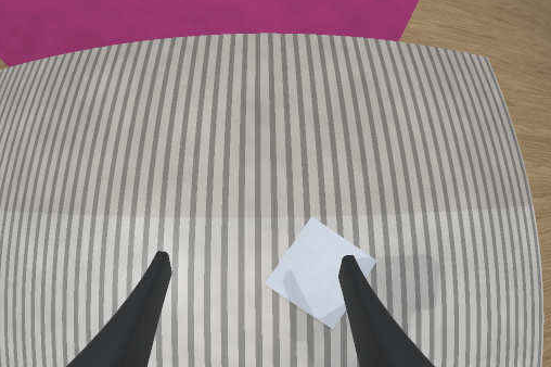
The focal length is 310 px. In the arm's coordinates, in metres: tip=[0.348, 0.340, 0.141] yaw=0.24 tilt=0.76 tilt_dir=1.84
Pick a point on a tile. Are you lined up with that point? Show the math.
Tile: at (317, 271)
Going straight down, the gripper lands at: (259, 274)
Gap right in the picture ~ 0.048 m
Gap up in the picture ~ 0.003 m
Picture right, in the arm's axes = (cos(yaw), sin(yaw)) = (cos(0.24), sin(0.24)) = (0.971, 0.238)
Picture up, in the arm's axes = (-sin(yaw), cos(yaw)) = (-0.238, 0.971)
Move = gap right * picture right + gap up * picture up = 0.048 * (0.971, 0.238) + 0.003 * (-0.238, 0.971) = (0.046, 0.014) m
Goal = tip + move = (0.348, 0.340) + (0.046, 0.014) = (0.394, 0.354) m
Length of the move = sqrt(0.046**2 + 0.014**2) = 0.048 m
Lined up (within 0.02 m)? 0.048 >= 0.02, so no
